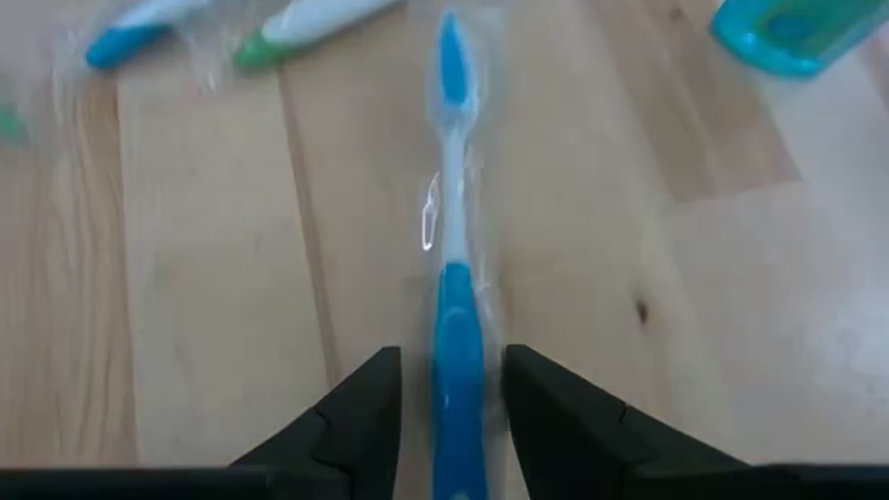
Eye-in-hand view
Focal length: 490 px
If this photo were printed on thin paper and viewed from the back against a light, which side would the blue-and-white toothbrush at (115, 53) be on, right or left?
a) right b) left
a
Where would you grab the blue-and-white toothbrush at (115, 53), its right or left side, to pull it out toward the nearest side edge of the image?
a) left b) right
a
